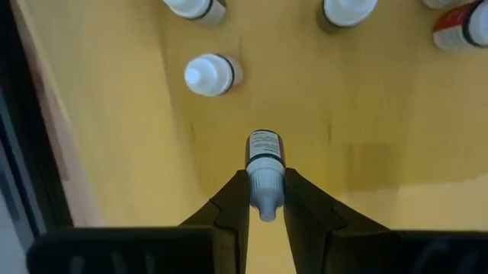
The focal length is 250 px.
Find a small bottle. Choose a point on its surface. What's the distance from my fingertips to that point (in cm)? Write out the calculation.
Where the fingertips would meet: pixel (268, 182), depth ≈ 11.0 cm
Small bottle: pixel (264, 152), depth ≈ 10.7 cm
Forward = object depth - fingertip depth = 10.7 - 11.0 = -0.3 cm
Right of the fingertips ≈ -0.2 cm
Down from the fingertips ≈ -1.3 cm
Total distance = sqrt(forward^2 + right^2 + down^2) = sqrt((-0.3)^2 + (-0.2)^2 + (-1.3)^2) = 1.3 cm
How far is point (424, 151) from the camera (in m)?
0.13
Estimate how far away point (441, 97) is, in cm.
11.8
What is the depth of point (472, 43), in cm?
8.9
